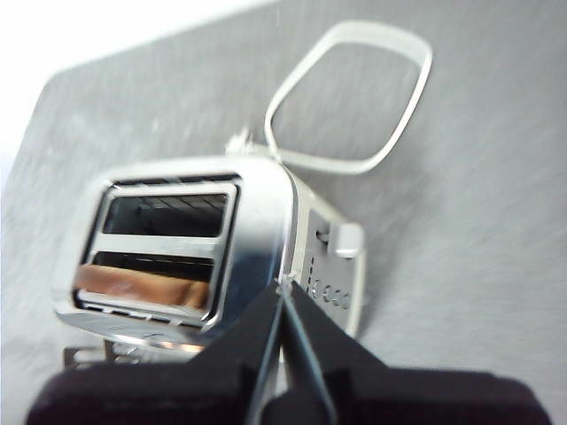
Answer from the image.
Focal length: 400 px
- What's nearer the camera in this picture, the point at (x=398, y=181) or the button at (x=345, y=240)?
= button at (x=345, y=240)
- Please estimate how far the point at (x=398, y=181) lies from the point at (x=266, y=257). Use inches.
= 8.8
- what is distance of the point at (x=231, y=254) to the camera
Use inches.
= 11.2
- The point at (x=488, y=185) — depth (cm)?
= 39.2
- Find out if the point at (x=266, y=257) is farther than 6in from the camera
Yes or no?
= yes
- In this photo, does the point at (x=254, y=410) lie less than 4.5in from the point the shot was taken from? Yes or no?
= yes
